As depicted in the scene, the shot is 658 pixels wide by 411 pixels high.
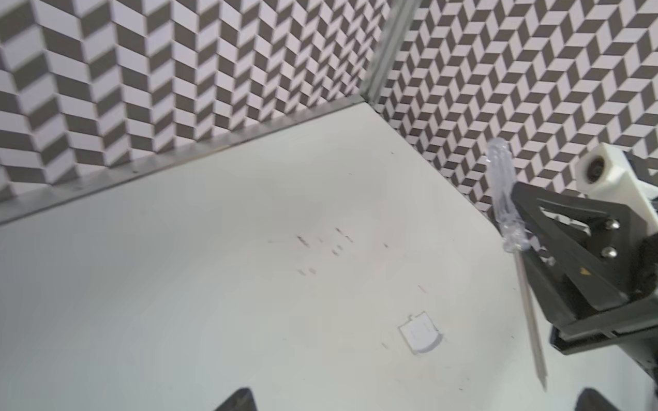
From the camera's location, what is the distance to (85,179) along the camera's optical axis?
0.442 meters

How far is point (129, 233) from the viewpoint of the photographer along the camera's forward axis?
411 mm

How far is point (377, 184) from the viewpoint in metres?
0.567

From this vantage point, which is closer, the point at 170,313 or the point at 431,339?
the point at 170,313

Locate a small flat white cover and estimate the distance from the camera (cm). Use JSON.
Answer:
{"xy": [421, 332], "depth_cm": 42.1}

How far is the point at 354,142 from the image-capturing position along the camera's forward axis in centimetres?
61.5

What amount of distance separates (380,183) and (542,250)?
1.234 feet

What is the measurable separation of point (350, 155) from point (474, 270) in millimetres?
267

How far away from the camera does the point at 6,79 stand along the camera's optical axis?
34.5 cm

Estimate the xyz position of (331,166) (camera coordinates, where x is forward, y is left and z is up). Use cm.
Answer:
(56.0, -1.2, 5.6)

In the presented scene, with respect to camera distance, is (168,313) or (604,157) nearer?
(604,157)

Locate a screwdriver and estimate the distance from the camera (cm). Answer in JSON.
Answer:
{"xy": [504, 201], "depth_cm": 19.3}

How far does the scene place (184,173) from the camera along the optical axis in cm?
47.9

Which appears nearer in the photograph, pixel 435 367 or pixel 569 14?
pixel 435 367

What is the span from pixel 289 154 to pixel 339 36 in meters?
0.200

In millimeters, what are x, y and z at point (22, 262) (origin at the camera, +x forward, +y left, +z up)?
(372, 258, -47)

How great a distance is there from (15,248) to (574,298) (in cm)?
46.0

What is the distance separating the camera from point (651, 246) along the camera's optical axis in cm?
16.3

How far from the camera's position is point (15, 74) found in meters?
0.345
